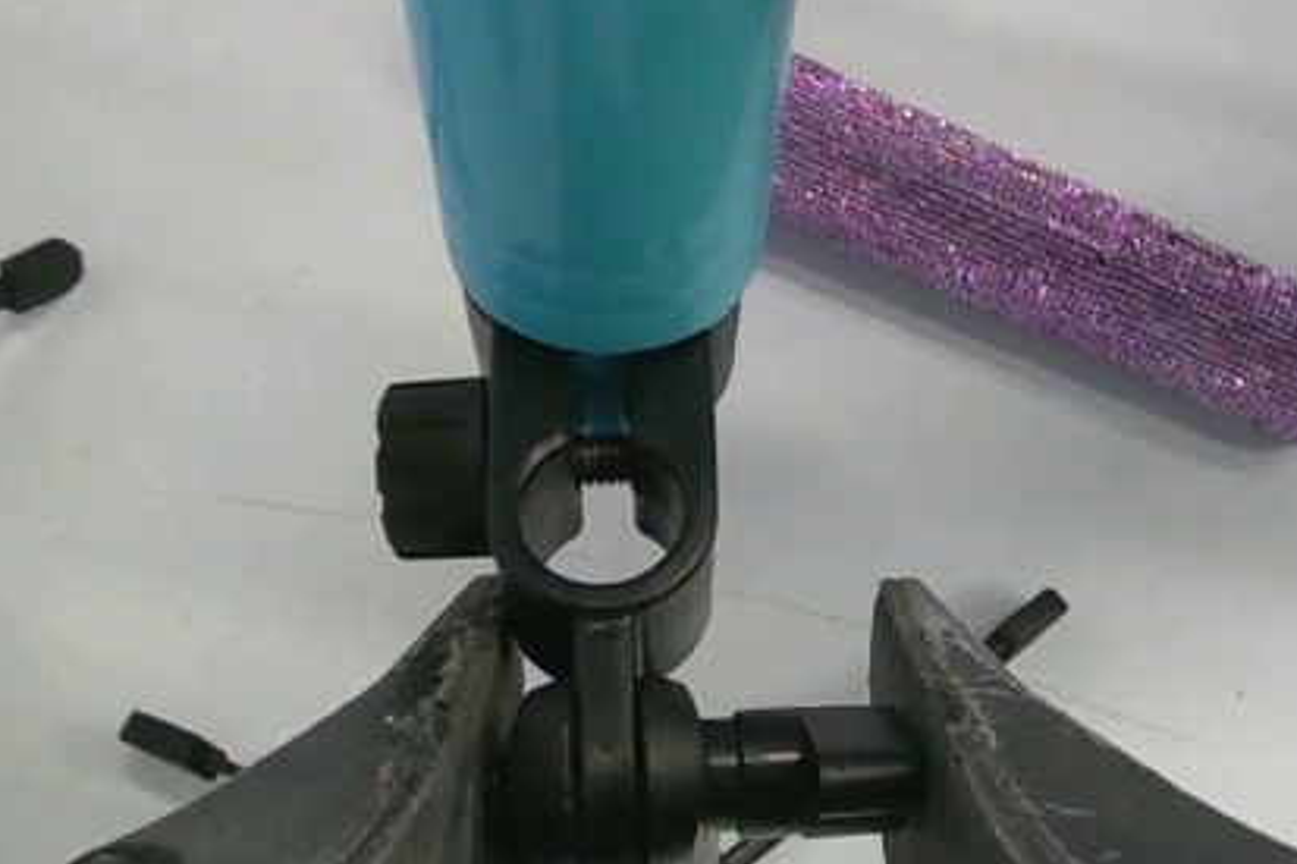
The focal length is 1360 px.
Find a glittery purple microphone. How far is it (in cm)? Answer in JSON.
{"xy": [899, 186], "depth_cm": 33.8}
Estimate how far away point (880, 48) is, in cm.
39.6
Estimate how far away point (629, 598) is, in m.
0.121
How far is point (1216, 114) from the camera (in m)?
0.386
